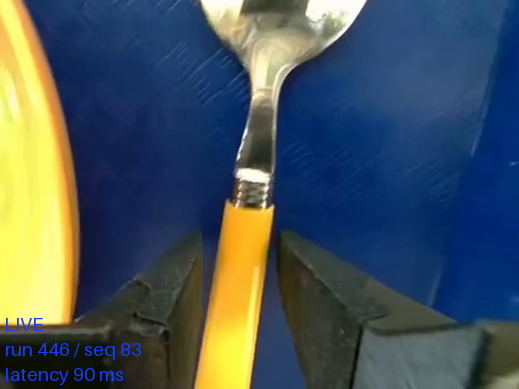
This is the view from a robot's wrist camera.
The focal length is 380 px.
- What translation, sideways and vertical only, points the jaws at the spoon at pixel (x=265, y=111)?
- right 5 millimeters / up 38 millimeters
